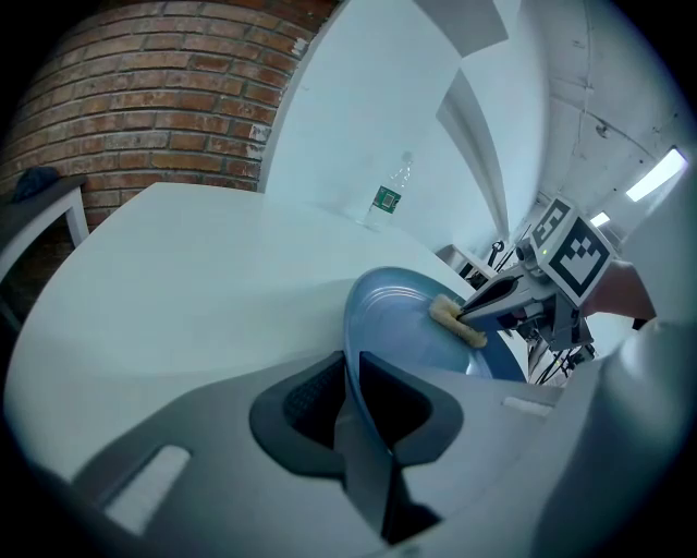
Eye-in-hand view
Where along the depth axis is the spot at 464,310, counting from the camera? It's roughly 19.4cm from the lens.
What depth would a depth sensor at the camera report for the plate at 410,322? Depth: 17.1cm.
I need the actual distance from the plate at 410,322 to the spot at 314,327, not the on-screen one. Around 10.2cm, point to point.
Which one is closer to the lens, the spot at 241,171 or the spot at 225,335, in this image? The spot at 225,335 is nearer.
